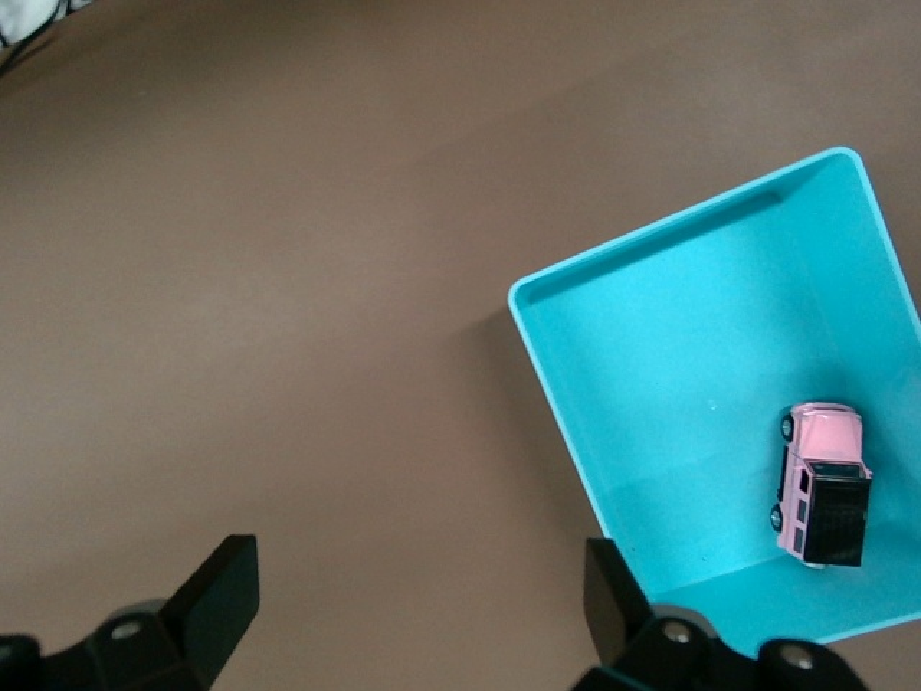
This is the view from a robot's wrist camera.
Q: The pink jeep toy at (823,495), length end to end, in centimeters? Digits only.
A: 12.7
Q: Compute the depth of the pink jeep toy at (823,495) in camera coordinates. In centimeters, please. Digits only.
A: 42.6
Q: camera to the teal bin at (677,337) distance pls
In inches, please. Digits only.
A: 18.8
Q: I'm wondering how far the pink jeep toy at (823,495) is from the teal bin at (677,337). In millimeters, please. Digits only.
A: 164
